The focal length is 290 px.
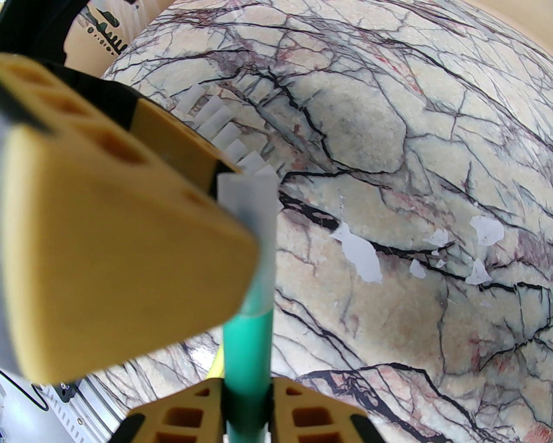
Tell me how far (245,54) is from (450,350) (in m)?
0.363

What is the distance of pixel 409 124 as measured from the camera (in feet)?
0.702

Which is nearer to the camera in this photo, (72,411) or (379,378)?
(379,378)

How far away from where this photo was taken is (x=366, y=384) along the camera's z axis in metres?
0.172

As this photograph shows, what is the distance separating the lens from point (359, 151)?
22.4cm

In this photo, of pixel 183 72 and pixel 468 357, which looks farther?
pixel 183 72

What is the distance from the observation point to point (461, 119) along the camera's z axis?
196 millimetres

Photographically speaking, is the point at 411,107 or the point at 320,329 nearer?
the point at 320,329

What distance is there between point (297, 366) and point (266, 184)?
0.570 feet

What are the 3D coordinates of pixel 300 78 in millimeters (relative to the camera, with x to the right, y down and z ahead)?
(52, -149, 266)

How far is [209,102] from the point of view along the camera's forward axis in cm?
29.3

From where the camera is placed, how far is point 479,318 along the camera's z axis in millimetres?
153

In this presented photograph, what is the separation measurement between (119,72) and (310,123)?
13.96 inches

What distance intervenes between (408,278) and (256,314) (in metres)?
0.161

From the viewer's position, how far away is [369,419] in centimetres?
5.4

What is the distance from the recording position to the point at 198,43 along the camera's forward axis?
34.3 centimetres

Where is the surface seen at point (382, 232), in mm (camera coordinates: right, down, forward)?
(100, 6, 200)

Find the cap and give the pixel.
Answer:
[255,242]
